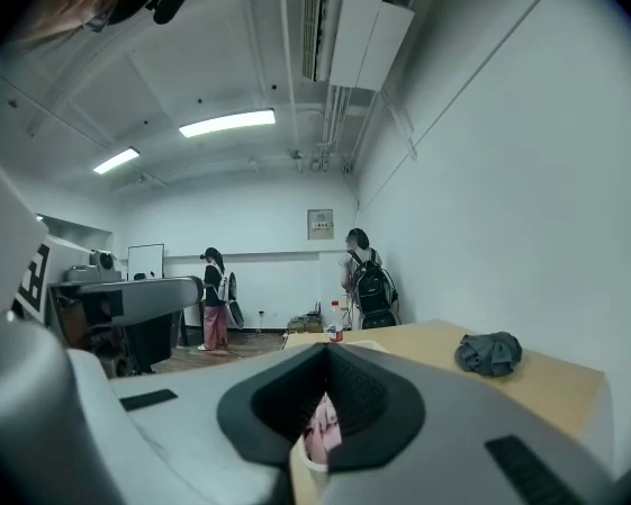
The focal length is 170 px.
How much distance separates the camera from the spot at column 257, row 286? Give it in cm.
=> 306.6 centimeters
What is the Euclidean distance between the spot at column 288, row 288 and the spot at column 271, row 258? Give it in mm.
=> 643 millimeters
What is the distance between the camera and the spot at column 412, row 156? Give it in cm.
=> 124.9 centimeters
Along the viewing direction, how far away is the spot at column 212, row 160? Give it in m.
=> 2.671 meters
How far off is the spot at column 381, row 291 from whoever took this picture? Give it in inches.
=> 55.0 inches
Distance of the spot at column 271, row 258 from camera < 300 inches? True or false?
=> true
